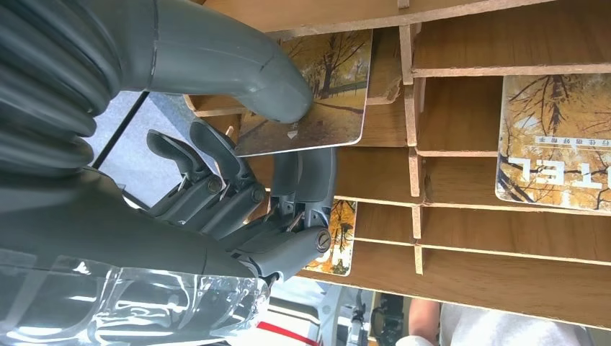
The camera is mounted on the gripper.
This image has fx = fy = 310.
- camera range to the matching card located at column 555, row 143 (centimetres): 10.8
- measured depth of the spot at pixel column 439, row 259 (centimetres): 16.9
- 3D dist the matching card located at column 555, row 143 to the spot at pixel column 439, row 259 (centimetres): 8.5
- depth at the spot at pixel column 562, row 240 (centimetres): 13.5
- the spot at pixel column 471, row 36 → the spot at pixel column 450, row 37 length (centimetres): 0.7
